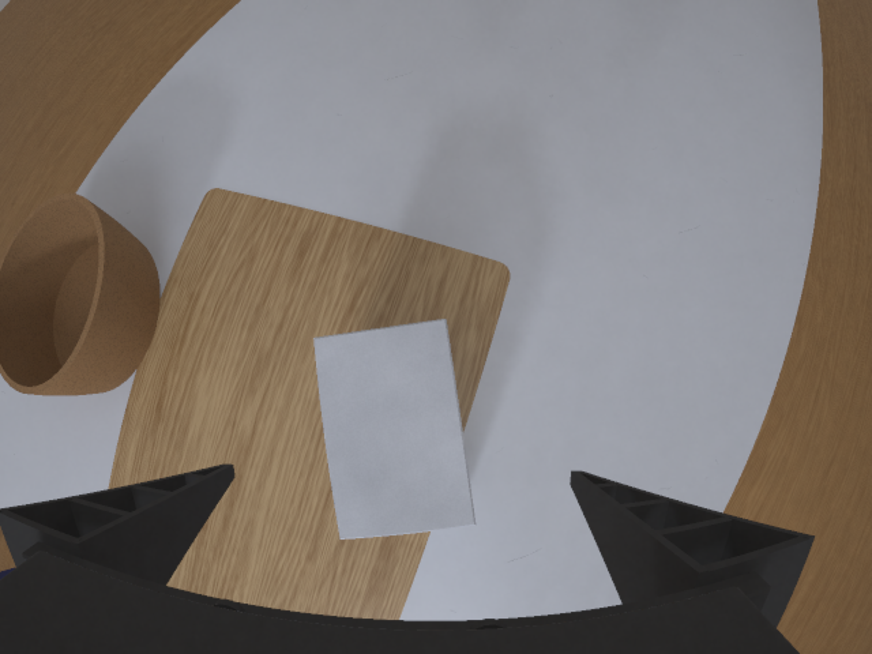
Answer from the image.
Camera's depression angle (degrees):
79
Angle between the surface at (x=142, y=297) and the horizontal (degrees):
84
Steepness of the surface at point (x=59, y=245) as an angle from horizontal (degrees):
85
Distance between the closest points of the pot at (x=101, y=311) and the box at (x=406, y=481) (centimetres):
14.8
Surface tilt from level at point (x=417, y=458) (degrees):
0
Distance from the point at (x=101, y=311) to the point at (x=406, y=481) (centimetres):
20.4
